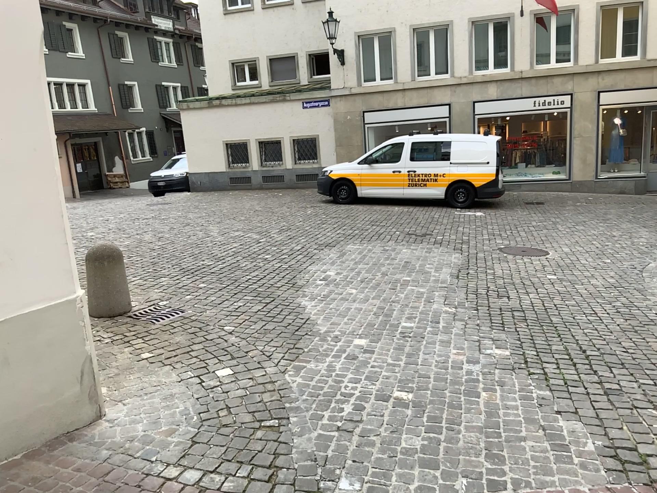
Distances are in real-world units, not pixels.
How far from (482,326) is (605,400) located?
1518 mm

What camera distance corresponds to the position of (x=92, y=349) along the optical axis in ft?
10.5

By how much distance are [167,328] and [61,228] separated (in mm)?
2015

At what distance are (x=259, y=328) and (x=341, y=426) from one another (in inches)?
72.3

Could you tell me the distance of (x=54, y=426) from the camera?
3.01 m

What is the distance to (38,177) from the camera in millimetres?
2850

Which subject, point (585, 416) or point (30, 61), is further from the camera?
point (585, 416)

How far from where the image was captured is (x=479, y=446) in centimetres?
288

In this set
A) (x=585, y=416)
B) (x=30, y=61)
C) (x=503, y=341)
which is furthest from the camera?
(x=503, y=341)

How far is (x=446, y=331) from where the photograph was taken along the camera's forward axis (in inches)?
186

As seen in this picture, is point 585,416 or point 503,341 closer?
point 585,416

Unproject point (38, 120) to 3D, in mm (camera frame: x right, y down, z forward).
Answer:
(-1480, -656, 2844)

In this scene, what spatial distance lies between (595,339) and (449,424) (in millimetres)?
2087

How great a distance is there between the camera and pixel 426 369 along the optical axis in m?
3.91

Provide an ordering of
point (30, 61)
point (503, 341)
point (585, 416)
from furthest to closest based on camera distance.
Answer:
point (503, 341)
point (585, 416)
point (30, 61)

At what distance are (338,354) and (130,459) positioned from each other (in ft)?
5.91

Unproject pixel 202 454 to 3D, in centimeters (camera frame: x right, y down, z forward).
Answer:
(-62, 108, 284)

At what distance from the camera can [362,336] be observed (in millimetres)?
4602

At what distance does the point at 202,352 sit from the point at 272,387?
89 centimetres

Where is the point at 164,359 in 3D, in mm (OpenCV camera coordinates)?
(-1200, 852, 4133)

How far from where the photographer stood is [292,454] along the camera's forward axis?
112 inches

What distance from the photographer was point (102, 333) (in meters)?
4.74
